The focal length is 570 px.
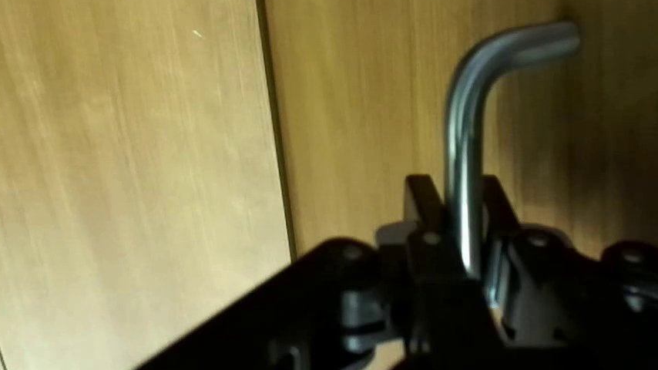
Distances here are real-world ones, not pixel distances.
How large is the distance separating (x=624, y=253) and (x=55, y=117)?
1.625 ft

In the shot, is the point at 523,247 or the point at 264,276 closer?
the point at 523,247

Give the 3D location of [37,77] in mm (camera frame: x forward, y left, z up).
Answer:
(492, 249, 93)

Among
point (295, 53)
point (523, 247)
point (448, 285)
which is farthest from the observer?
point (295, 53)

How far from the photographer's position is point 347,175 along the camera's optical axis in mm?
469

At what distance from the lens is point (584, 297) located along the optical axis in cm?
9.8

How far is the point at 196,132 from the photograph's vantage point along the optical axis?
48.4 cm

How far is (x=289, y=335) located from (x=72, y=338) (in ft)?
1.878

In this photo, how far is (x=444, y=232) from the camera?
0.437ft

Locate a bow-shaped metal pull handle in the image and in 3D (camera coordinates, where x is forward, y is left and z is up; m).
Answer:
(468, 125), at (0.140, -0.035, 0.015)

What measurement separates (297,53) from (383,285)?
0.346 metres

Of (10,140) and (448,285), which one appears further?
(10,140)

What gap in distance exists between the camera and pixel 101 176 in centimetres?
51.7

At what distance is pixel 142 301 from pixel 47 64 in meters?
0.235

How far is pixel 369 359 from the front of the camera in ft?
0.418

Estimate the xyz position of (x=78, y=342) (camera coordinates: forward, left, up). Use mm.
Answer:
(595, 253, -160)

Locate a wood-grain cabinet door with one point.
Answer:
(352,55)

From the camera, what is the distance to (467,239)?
5.62 inches

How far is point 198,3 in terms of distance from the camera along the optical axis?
0.442 m
